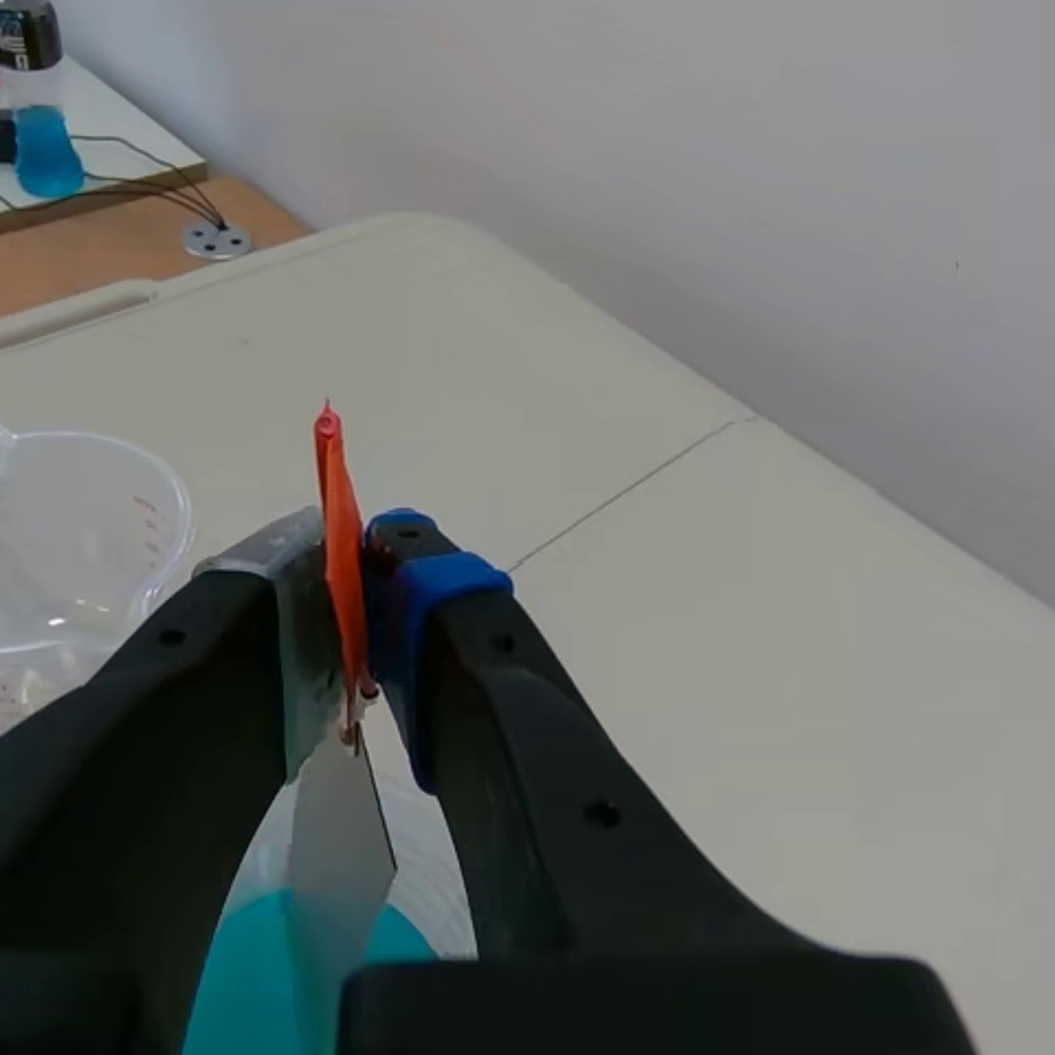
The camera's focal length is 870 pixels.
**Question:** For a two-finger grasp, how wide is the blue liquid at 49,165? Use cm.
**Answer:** I'd estimate 5.8cm.

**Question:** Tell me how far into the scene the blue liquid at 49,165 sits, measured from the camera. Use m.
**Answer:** 0.920m or so.

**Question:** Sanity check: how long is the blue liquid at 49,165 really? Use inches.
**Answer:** Roughly 3.5in at its longest.

